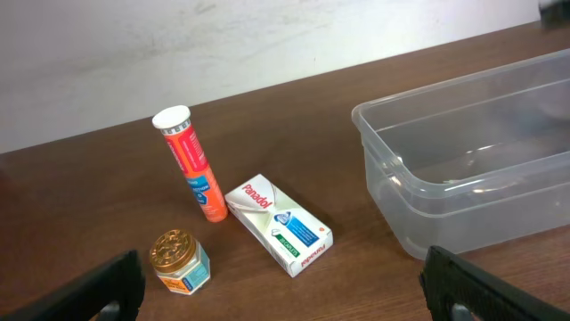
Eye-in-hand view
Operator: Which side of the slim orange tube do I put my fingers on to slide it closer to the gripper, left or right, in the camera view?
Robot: Left.
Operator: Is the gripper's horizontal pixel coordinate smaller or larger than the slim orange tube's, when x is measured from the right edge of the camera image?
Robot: Smaller.
